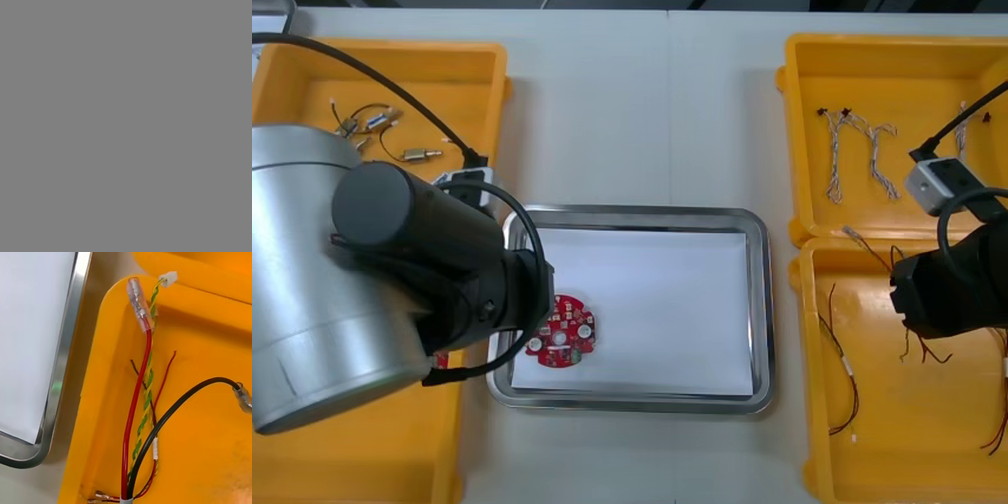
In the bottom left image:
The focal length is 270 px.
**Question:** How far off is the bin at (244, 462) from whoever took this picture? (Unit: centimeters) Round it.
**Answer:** 26 cm.

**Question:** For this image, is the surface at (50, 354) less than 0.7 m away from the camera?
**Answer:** Yes.

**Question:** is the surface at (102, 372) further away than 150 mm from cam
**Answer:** Yes.

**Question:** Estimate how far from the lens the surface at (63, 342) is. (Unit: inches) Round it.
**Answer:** 9 in.

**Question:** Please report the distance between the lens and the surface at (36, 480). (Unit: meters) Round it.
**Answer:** 0.31 m.

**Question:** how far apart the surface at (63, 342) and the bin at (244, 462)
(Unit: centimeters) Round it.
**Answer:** 21 cm.

